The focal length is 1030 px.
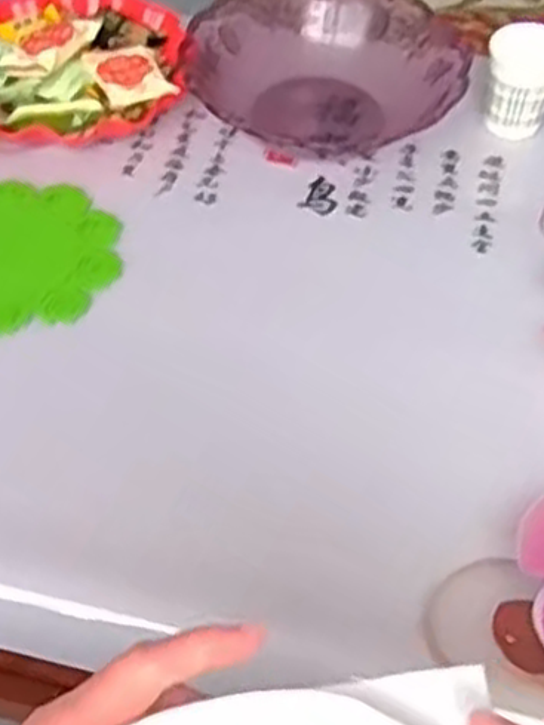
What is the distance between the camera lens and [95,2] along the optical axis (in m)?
1.039

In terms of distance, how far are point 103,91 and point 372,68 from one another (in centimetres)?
25.5

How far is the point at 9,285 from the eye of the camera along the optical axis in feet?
2.655

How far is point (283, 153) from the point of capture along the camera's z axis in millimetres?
947

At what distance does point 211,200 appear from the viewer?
2.985 feet

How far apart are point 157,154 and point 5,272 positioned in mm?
206

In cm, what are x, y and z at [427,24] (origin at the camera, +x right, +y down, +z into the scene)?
(14.5, -31.8, 99.4)

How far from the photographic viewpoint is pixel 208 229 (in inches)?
34.86

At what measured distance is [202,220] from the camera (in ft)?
2.932

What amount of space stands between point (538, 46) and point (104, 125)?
0.390 meters

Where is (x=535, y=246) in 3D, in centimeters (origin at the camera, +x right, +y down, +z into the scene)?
(22.0, -9.7, 89.0)

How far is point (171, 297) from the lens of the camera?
2.731 feet

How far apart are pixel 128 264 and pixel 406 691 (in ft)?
1.768

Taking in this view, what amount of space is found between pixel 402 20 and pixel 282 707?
77.7 centimetres

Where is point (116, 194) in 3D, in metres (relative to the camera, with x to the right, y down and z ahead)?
(-0.138, -0.147, 0.900)

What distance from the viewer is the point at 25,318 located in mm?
799

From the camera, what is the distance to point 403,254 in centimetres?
88.5
